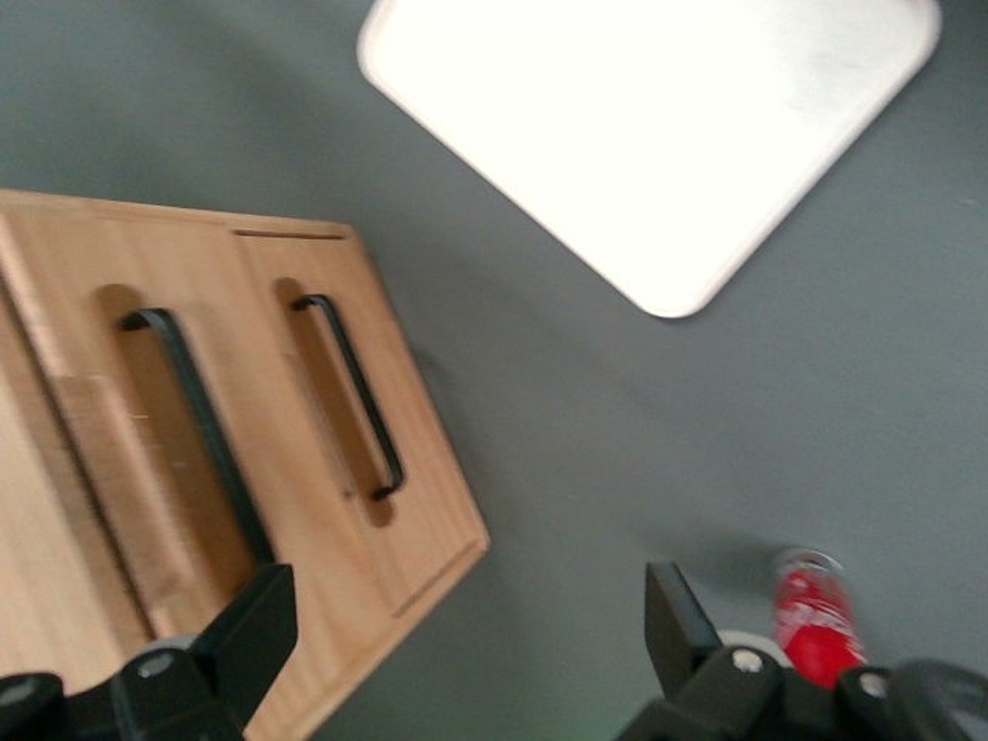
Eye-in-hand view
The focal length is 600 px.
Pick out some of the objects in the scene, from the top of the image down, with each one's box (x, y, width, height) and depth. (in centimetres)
white rectangular board: [358, 0, 582, 318], 45.7 cm
wooden cabinet: [0, 191, 488, 548], 31.6 cm
red soda can: [775, 550, 89, 139], 37.8 cm

